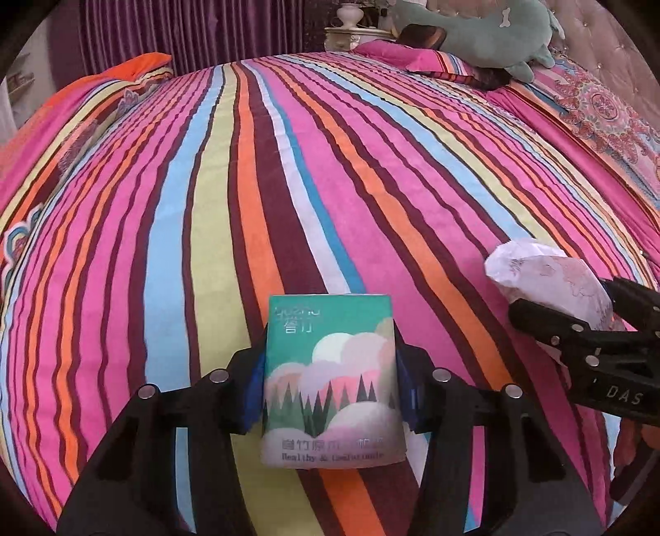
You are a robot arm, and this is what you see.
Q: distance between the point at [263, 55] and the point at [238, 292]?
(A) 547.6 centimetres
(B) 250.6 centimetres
(B) 250.6 centimetres
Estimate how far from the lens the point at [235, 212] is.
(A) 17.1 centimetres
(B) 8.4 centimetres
(A) 17.1 centimetres
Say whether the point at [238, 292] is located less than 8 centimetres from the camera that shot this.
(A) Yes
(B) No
(B) No
